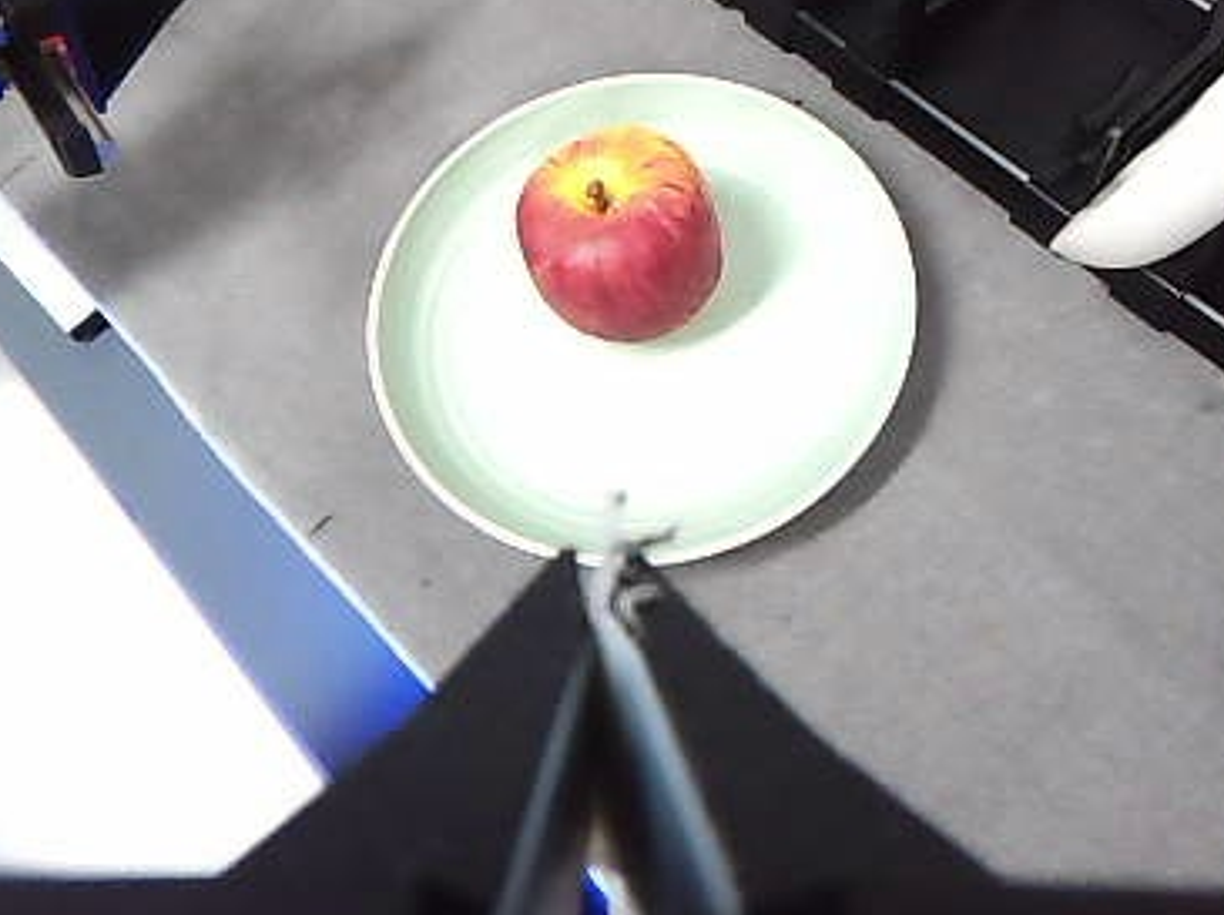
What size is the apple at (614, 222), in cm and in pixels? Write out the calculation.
Real size ~ 7.4 cm
Opposite edges: (574, 141), (668, 329)
Size in the image = sqrt((668 - 574)**2 + (329 - 141)**2) = 210 px
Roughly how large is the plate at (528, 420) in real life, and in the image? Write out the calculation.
Real size ~ 19.9 cm
Opposite edges: (370, 318), (913, 318)
Size in the image = 913 - 370 = 543 px
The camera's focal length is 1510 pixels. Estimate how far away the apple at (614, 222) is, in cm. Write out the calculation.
Depth = focal length * real size / size in the image = 1510 * 7.4 / 210 = 53.2 cm
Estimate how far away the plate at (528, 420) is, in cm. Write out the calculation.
Depth = focal length * real size / size in the image = 1510 * 19.9 / 543 = 55.3 cm
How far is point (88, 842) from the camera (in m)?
0.508
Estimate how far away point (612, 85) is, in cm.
59.0
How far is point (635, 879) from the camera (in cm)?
10.4
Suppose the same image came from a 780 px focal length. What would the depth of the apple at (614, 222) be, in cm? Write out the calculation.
Depth = focal length * real size / size in the image = 780 * 7.4 / 210 = 27.5 cm
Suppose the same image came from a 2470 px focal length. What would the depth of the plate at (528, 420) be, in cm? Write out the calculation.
Depth = focal length * real size / size in the image = 2470 * 19.9 / 543 = 90.5 cm
